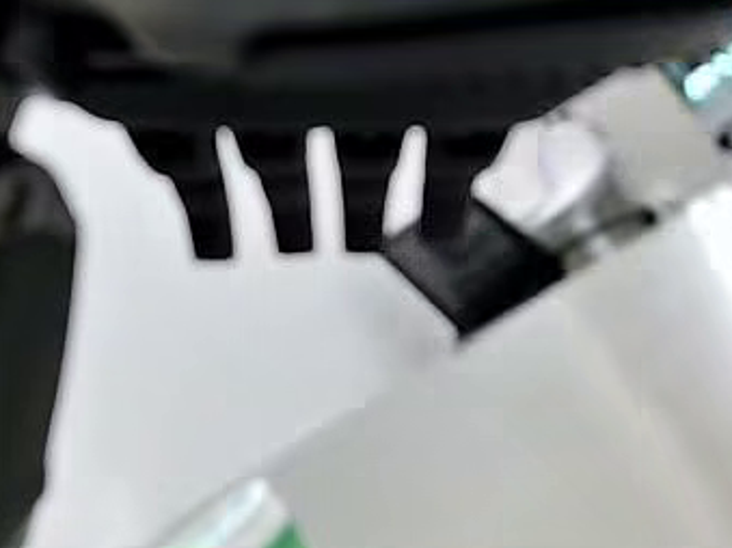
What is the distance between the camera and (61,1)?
5.2 cm

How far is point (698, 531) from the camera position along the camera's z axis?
0.896 feet

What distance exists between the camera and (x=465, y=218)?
0.415ft

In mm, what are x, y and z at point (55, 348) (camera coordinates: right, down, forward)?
(-34, 8, 71)

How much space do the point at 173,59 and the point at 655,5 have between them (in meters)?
0.042

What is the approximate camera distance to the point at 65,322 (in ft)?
0.235

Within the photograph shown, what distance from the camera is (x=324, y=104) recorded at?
6.7cm

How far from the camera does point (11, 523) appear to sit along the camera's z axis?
0.072m

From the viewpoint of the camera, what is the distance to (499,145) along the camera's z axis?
3.93 inches

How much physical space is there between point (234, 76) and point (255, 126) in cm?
1.0

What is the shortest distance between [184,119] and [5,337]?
28mm

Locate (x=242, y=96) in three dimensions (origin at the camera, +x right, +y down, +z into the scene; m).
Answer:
(-0.013, -0.018, 0.066)

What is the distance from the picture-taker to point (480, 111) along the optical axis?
0.228ft

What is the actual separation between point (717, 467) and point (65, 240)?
31.5 centimetres

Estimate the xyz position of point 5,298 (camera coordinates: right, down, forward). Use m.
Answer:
(-0.034, 0.002, 0.062)

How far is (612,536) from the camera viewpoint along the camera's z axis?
1.020 feet
